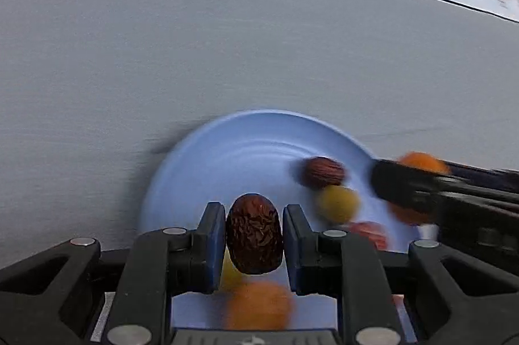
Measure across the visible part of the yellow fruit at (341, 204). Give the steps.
Physical span ~ 3.1 cm
Edges: (316, 204), (360, 204)
Span in pixels = 360 - 316 = 44 px
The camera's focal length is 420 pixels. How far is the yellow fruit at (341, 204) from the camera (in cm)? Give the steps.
Depth = focal length * physical span / span in pixels = 420 * 3.1 / 44 = 29.6 cm
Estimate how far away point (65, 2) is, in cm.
28.6
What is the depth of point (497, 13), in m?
0.691
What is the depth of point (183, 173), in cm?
23.9
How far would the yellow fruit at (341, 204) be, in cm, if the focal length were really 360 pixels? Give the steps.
Depth = focal length * physical span / span in pixels = 360 * 3.1 / 44 = 25.4 cm
